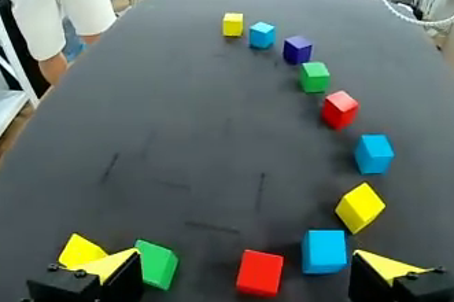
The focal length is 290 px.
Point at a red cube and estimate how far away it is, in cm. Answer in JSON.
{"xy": [259, 273], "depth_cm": 20.3}
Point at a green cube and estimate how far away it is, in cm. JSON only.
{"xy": [157, 264], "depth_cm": 20.5}
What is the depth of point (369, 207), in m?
0.238
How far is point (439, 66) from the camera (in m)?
0.458
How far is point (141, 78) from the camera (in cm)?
39.5
